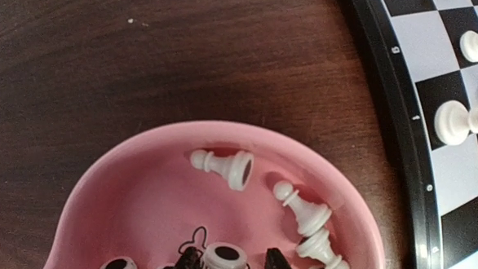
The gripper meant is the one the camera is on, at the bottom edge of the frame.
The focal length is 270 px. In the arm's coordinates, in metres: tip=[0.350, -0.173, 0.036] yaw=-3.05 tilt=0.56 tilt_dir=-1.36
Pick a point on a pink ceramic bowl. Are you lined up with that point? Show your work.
Pink ceramic bowl: at (139, 203)
Going straight down, the gripper lands at: (235, 251)
Gap right in the picture ≈ -0.043 m
Gap up in the picture ≈ 0.017 m
Picture right, in the arm's axes = (cos(yaw), sin(yaw)) = (cos(-3.05), sin(-3.05)) = (-0.996, -0.091)
Picture up, in the arm's axes = (-sin(yaw), cos(yaw)) = (0.091, -0.996)
Move = gap right × picture right + gap up × picture up = -0.043 × (-0.996, -0.091) + 0.017 × (0.091, -0.996) = (0.044, -0.013) m
New position = tip + move = (0.350, -0.173) + (0.044, -0.013) = (0.394, -0.186) m
Length of the move = √(0.044² + (-0.013)²) = 0.046 m
Lined up (within 0.02 m)? 0.046 ≥ 0.02, so no
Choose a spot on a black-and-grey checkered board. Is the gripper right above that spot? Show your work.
Black-and-grey checkered board: at (430, 20)
Going straight down, the gripper lands at: (235, 251)
Gap right in the picture ≈ 0.097 m
Gap up in the picture ≈ 0.102 m
Picture right, in the arm's axes = (cos(yaw), sin(yaw)) = (cos(-3.05), sin(-3.05)) = (-0.996, -0.091)
Picture up, in the arm's axes = (-sin(yaw), cos(yaw)) = (0.091, -0.996)
Move = gap right × picture right + gap up × picture up = 0.097 × (-0.996, -0.091) + 0.102 × (0.091, -0.996) = (-0.087, -0.110) m
New position = tip + move = (0.350, -0.173) + (-0.087, -0.110) = (0.263, -0.283) m
Length of the move = √((-0.087)² + (-0.110)²) = 0.140 m
Lined up (within 0.02 m)? 0.140 ≥ 0.02, so no
